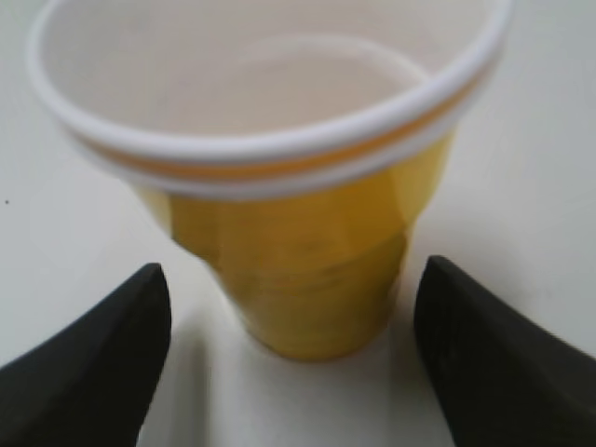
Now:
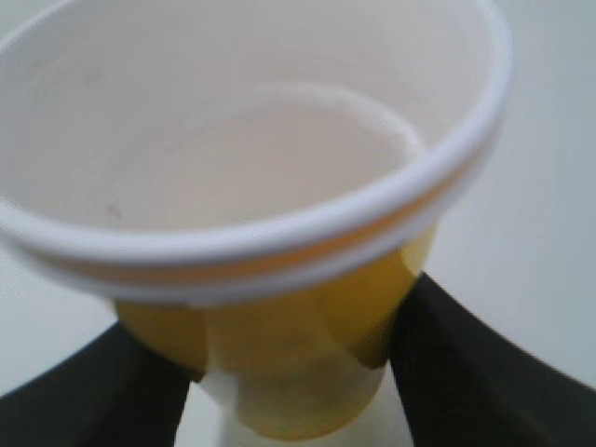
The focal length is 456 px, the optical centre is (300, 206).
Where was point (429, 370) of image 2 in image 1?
on the gripper
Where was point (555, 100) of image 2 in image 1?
out of view
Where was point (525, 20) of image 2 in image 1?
out of view
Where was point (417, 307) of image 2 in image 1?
on the gripper
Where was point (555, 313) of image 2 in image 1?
[492, 186]
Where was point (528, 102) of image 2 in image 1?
out of view
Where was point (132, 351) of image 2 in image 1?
on the gripper
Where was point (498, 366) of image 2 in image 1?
on the gripper
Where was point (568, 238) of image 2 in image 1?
[506, 118]
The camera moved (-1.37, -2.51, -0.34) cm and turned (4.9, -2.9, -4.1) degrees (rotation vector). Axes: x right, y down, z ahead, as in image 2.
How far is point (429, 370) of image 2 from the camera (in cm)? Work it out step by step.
Match in image 1: it moves with the camera, so can't triangulate
Depth: about 9.2 cm
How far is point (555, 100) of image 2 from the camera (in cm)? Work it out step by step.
Match in image 1: out of view, so can't triangulate
Depth: about 22.8 cm
